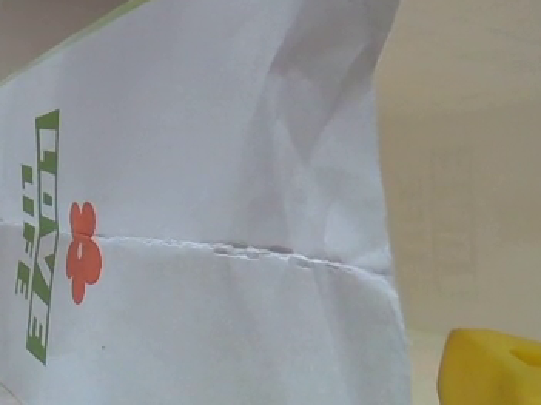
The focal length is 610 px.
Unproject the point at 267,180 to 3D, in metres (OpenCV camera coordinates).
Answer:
(-0.001, -0.004, 0.099)

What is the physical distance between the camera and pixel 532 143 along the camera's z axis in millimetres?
278

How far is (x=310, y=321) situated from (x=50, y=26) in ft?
0.873

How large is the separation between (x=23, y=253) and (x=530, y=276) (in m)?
0.214

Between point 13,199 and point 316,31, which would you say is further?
point 13,199

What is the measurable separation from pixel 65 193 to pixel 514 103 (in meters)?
0.202

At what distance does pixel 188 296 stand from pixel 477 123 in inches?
8.52

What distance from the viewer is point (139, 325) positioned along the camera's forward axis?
130mm

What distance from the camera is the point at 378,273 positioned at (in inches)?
2.95

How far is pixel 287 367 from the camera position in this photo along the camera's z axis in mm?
94

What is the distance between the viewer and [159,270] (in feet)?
0.408

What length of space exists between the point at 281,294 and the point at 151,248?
0.042 meters

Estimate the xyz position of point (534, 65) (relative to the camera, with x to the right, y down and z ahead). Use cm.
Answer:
(8.8, -4.7, 21.4)

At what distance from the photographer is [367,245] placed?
76 millimetres

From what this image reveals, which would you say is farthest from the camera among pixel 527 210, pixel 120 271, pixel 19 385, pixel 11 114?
pixel 527 210

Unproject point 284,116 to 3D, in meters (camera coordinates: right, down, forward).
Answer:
(0.002, -0.013, 0.094)

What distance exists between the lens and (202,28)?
0.114m

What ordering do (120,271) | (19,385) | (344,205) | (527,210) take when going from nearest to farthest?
(344,205) → (120,271) → (19,385) → (527,210)

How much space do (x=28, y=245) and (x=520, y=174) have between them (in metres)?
0.211

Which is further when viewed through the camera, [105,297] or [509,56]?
[509,56]

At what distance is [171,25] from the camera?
122mm

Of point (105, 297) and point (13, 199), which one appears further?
point (13, 199)

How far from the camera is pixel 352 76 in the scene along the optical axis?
79 mm
